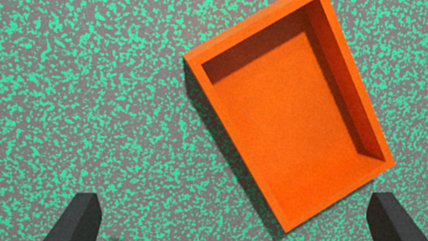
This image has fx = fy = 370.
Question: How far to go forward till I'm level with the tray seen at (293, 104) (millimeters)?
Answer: 80

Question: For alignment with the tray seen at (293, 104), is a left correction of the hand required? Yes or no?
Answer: no

